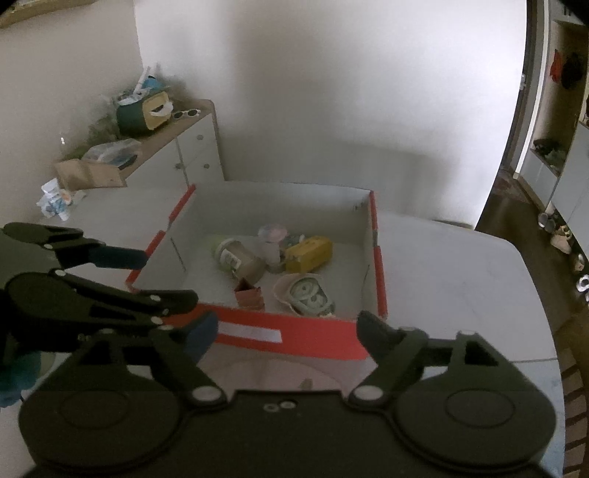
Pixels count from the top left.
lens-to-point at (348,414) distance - 54mm
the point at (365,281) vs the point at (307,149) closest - the point at (365,281)
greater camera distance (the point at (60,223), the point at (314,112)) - the point at (314,112)
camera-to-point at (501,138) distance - 797mm
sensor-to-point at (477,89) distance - 707mm
